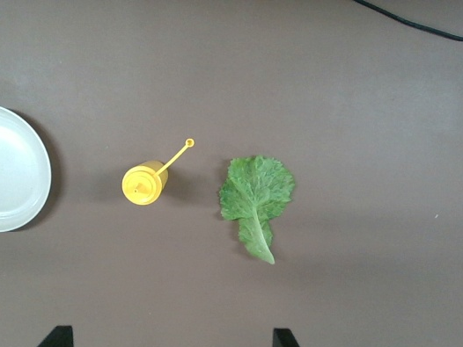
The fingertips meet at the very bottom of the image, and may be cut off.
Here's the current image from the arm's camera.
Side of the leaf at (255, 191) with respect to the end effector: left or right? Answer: Right.
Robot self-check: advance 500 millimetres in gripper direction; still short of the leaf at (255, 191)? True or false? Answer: False.
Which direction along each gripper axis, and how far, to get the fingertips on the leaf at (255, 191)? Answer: 104 millimetres to the right, 50 millimetres up, 377 millimetres forward.
